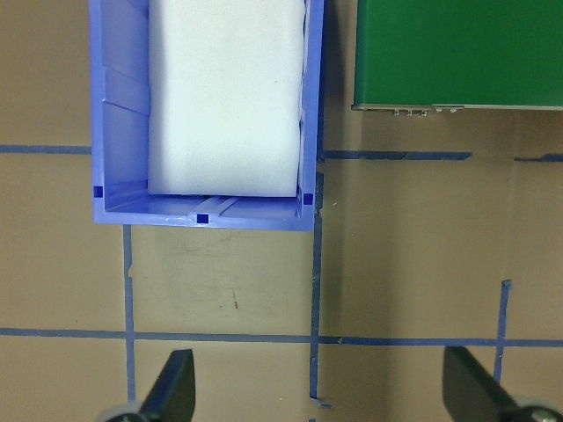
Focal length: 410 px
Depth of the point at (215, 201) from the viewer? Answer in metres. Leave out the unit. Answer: 0.455
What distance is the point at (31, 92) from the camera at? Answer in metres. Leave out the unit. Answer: 0.500
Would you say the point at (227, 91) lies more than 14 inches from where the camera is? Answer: Yes.
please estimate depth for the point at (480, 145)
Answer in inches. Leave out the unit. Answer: 19.5
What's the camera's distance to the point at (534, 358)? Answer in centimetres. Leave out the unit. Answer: 53.1
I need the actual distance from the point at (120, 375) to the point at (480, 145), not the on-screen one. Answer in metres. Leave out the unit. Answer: 0.553
